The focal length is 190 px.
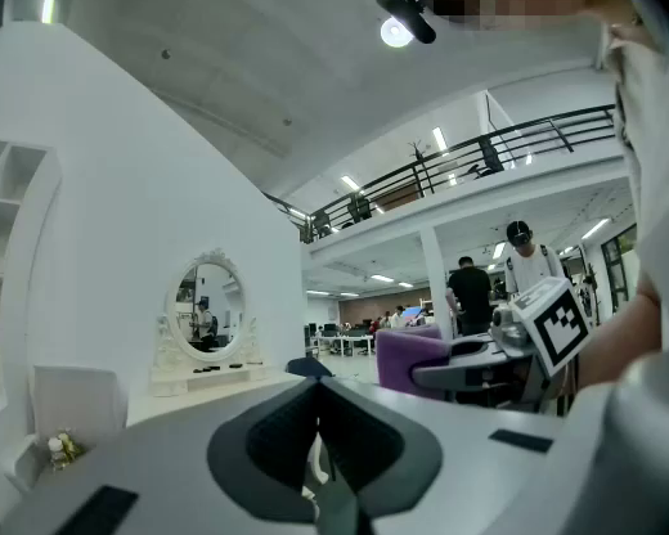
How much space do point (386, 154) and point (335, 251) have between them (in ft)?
7.693

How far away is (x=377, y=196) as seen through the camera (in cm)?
350.6

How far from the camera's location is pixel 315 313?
16.650 ft

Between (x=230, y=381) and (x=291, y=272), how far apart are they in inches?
40.42

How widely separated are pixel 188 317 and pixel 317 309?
14.241ft

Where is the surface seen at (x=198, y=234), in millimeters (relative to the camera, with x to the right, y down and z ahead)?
(-891, -231, 1101)

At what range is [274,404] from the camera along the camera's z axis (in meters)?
0.071

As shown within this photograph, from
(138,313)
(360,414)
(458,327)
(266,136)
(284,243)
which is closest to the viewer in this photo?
(360,414)

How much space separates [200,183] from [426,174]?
342.2 cm

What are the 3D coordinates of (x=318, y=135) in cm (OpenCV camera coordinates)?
(-26.7, -261.0, 344.5)

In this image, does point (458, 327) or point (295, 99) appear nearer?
point (458, 327)

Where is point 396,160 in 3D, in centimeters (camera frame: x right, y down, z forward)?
(136.9, -231.2, 388.1)

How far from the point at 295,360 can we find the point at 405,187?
3.158 m

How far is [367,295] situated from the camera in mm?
5993

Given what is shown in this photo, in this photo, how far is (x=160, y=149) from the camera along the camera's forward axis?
966mm

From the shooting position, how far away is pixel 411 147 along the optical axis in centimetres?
358.9

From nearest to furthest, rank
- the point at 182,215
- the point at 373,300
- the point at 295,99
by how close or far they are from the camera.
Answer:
the point at 182,215 → the point at 295,99 → the point at 373,300

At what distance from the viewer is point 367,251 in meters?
3.766

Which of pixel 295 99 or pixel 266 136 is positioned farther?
pixel 266 136

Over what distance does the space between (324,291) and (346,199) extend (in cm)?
249.4

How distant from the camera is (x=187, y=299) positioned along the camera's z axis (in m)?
0.954

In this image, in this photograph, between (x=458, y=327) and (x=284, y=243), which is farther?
(x=458, y=327)

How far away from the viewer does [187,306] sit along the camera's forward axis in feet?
3.078
